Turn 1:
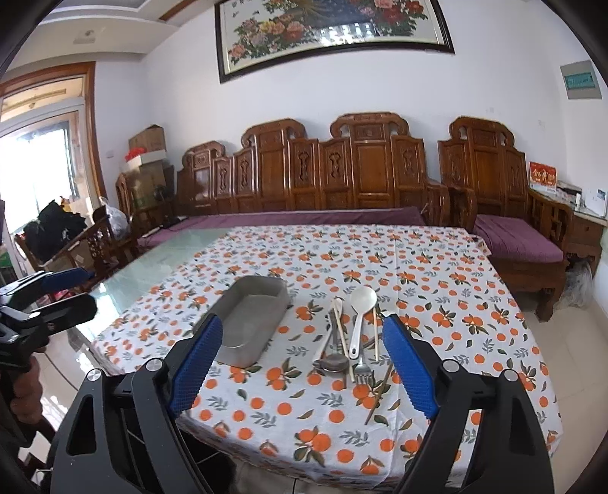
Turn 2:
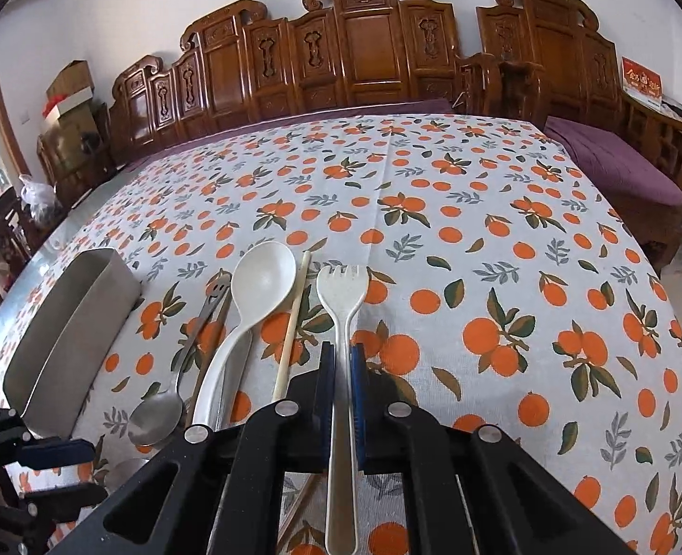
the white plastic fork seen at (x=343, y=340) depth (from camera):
13.3 centimeters
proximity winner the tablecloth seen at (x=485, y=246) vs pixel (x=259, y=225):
the tablecloth seen at (x=485, y=246)
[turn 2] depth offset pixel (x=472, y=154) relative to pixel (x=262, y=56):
-65.5 centimeters
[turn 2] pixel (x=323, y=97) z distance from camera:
106.9 centimeters
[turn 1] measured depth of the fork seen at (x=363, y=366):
33.1 centimeters
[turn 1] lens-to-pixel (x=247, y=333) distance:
42.8 centimeters
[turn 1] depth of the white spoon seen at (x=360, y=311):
43.9 centimeters
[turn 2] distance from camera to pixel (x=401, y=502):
10.9 centimeters
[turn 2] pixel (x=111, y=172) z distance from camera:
136.7 centimeters
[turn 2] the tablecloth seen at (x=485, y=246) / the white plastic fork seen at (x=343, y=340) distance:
15.9 centimeters
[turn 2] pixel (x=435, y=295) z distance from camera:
19.6 centimeters
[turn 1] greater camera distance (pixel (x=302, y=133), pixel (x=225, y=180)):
pixel (x=225, y=180)
